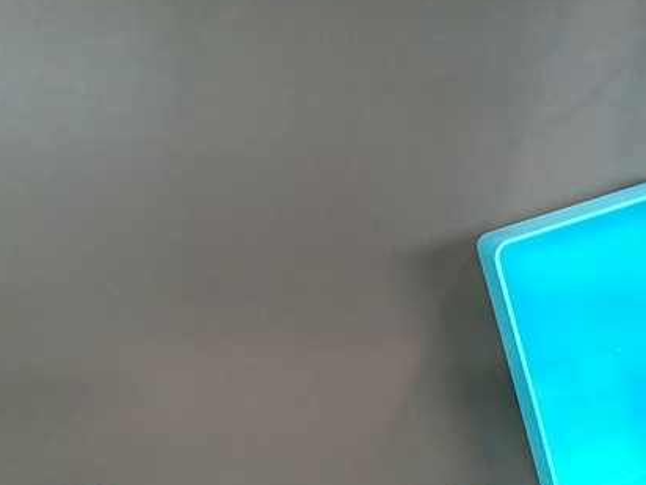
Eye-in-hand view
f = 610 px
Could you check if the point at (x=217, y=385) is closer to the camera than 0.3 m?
No.

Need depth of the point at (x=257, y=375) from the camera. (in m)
0.602 m.

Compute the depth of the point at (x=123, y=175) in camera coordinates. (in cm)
57.5 cm.

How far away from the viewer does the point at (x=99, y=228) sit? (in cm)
58.1 cm.

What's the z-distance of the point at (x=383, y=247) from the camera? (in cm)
58.6 cm.

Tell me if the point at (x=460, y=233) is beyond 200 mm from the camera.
Yes.

